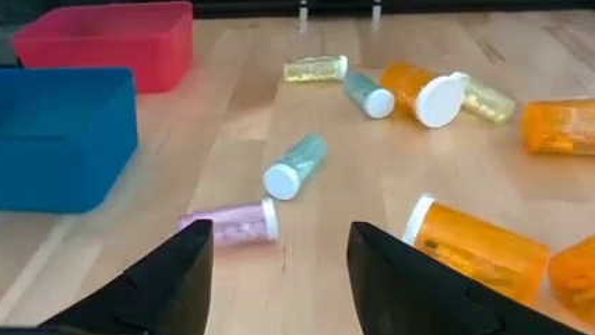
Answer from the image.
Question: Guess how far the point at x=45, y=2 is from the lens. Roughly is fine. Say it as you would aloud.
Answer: two hundred ninety-eight centimetres

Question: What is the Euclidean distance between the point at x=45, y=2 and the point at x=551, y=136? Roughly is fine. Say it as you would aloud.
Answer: three hundred forty-seven centimetres

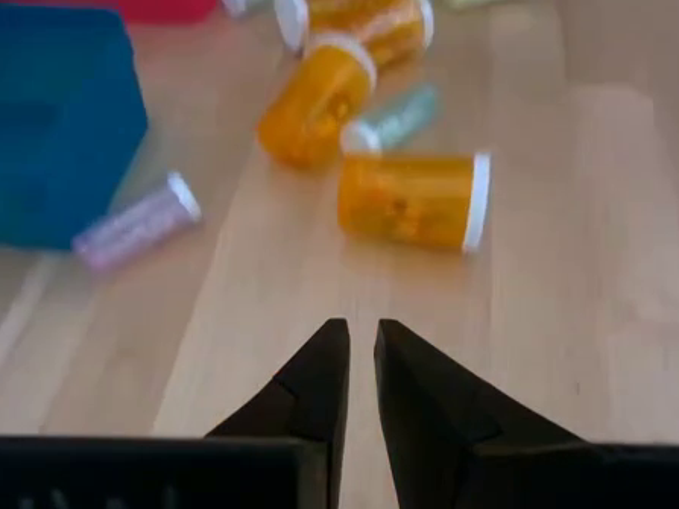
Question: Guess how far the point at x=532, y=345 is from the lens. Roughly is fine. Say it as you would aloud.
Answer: twenty-two centimetres

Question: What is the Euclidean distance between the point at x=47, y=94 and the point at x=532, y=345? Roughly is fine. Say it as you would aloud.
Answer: thirty-three centimetres

